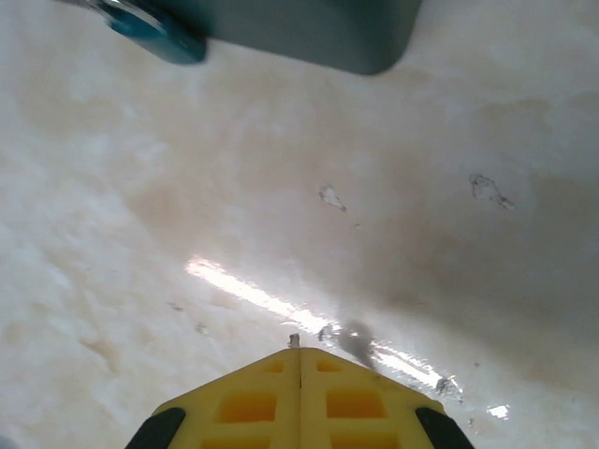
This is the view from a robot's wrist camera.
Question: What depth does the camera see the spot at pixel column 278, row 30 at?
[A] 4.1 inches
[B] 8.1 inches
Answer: A

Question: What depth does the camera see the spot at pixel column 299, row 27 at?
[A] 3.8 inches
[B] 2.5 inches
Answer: A

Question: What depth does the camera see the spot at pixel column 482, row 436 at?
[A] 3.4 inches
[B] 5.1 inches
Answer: B

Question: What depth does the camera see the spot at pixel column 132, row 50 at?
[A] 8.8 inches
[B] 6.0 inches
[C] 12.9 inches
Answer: B

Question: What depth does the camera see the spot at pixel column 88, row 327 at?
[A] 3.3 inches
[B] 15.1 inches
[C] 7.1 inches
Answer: C

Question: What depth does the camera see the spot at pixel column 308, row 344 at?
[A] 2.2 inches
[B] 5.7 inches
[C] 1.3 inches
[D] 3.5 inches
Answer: B

